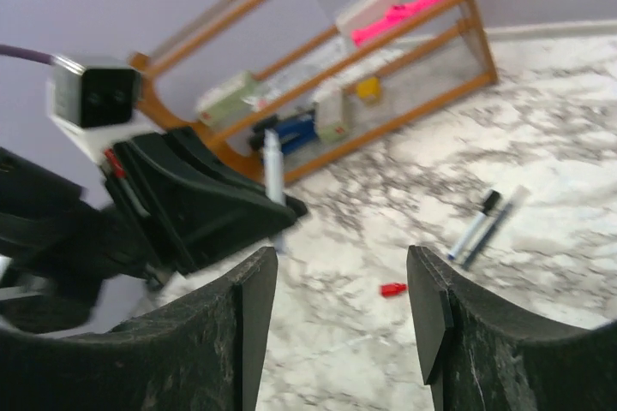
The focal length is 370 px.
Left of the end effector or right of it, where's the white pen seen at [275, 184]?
left

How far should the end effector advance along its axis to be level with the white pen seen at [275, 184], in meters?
0.079 meters

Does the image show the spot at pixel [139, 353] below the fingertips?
yes

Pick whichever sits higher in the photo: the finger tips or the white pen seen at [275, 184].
the white pen seen at [275, 184]

